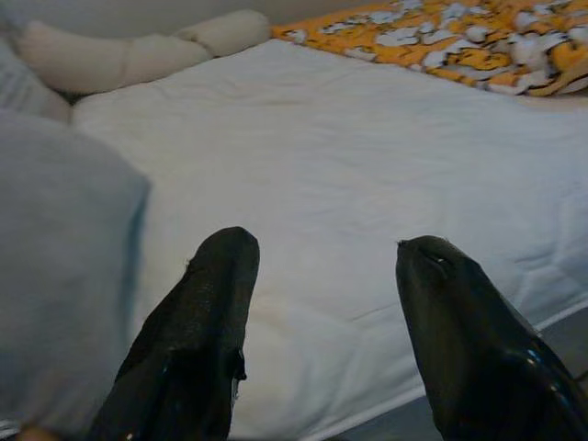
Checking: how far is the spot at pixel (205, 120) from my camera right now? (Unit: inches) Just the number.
32.2
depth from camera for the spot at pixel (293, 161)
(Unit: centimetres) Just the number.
59.8
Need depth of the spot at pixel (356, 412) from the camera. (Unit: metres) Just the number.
0.355
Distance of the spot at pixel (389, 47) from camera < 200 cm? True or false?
True.
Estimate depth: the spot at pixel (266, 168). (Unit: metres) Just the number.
0.592
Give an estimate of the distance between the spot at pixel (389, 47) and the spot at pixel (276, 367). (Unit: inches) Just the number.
35.2
